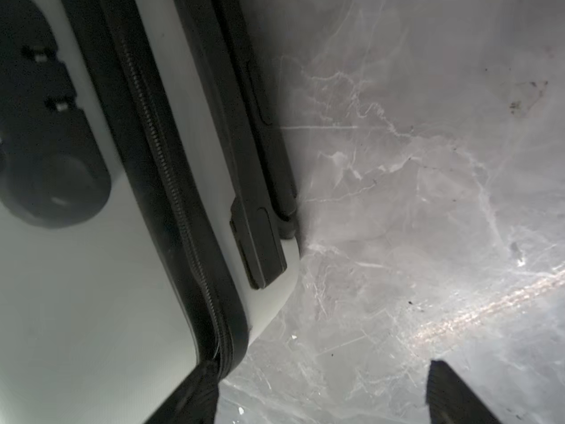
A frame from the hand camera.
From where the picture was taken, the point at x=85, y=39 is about 14 centimeters away.
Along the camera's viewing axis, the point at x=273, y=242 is 20 centimeters out.
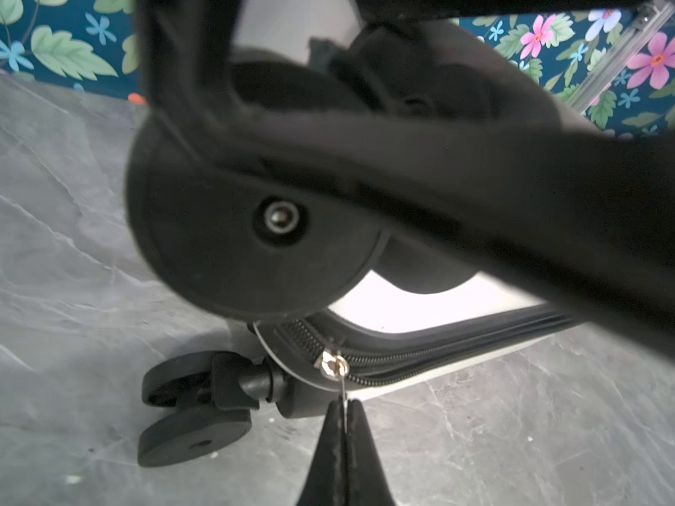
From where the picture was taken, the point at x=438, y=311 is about 13 centimeters away.
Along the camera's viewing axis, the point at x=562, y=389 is 33 centimeters out.
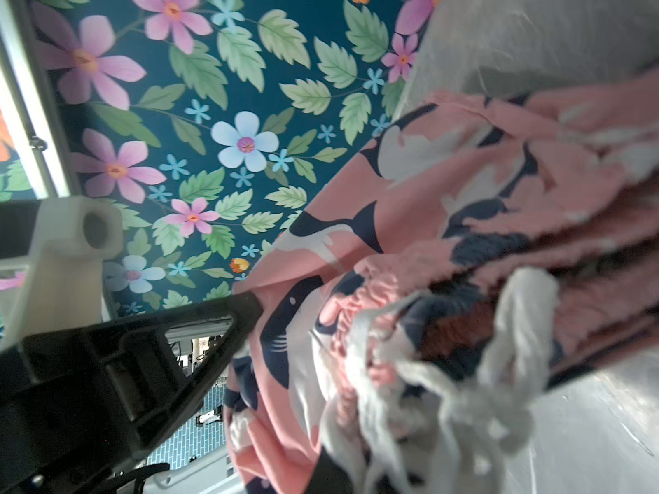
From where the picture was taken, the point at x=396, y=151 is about 21 centimeters away.
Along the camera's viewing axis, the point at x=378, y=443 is 7 centimeters out.
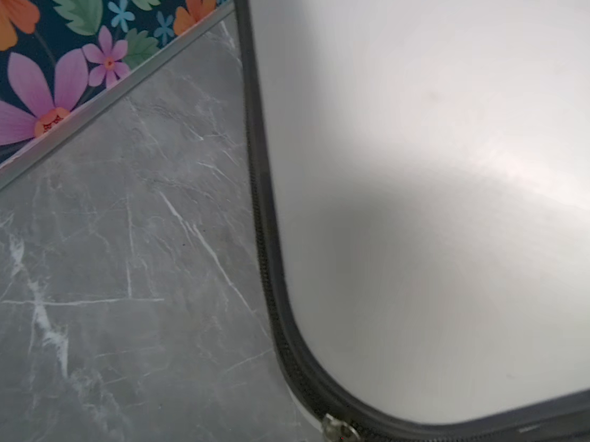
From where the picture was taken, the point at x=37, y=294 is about 26 centimeters away.
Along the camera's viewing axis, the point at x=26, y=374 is 23 centimeters out.
